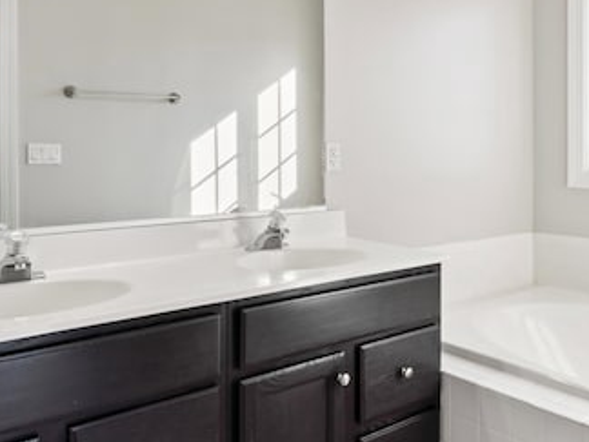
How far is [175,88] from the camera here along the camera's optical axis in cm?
194

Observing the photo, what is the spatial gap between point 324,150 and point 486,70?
3.29 feet

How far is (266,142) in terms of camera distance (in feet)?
7.00

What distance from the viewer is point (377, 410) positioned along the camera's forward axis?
1.84m

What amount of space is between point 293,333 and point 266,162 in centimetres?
71

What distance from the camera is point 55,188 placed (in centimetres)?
176

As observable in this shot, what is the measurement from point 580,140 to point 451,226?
0.78 m

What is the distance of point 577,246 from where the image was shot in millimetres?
2847

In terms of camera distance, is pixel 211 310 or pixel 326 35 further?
pixel 326 35

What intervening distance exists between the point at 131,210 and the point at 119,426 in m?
0.68

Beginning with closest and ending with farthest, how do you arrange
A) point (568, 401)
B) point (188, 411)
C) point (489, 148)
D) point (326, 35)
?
point (188, 411)
point (568, 401)
point (326, 35)
point (489, 148)

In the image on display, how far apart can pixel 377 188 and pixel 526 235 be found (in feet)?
3.35

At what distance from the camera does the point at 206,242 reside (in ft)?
6.57

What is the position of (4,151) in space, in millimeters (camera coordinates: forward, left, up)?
(1678, 733, 183)

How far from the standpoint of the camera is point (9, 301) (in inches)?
62.3

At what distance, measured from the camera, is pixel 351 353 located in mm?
1768

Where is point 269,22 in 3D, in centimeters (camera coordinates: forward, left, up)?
(210, 8, 68)

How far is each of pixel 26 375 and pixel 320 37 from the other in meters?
1.45

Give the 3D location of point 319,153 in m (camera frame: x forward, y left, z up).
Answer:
(2.24, -0.09, 0.24)

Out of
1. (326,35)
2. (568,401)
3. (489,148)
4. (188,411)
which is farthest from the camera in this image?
(489,148)

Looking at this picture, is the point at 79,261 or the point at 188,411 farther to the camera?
the point at 79,261

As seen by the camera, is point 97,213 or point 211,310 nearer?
point 211,310

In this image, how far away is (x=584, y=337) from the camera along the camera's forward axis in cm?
253
